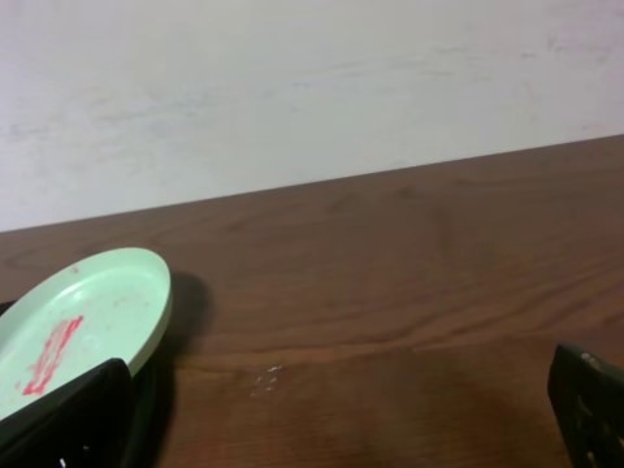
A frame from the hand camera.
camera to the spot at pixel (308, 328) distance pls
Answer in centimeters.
36.1 centimetres

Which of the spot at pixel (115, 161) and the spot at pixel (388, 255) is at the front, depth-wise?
The spot at pixel (388, 255)

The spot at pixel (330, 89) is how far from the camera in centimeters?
55.9 centimetres

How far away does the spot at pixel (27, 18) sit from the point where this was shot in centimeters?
51.7 centimetres

